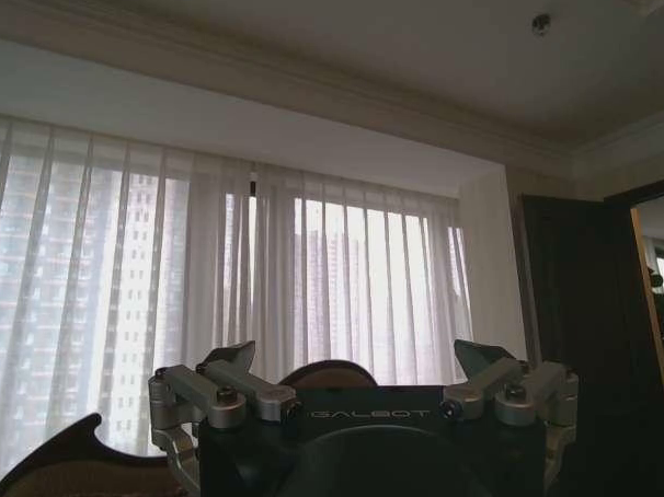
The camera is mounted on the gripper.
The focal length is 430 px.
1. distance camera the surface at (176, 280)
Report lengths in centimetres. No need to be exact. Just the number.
248
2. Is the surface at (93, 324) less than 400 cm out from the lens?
yes
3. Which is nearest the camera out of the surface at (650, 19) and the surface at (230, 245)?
surface at (650, 19)
